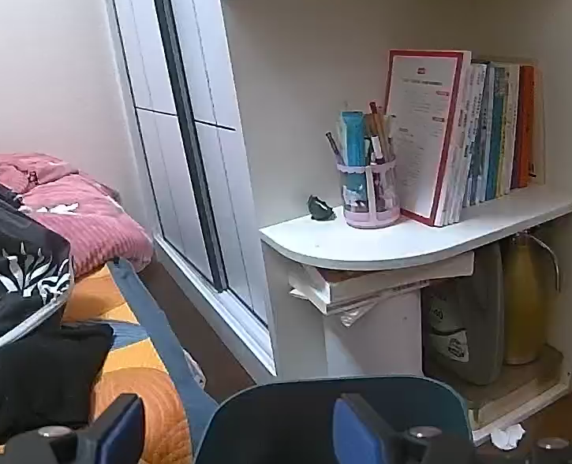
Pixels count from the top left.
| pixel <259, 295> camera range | 136 cm. |
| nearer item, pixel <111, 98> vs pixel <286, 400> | Pixel <286, 400>. |
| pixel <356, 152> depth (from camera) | 93 cm. |
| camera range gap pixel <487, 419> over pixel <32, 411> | 46 cm. |
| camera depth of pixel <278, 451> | 56 cm. |
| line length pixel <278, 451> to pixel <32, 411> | 28 cm. |
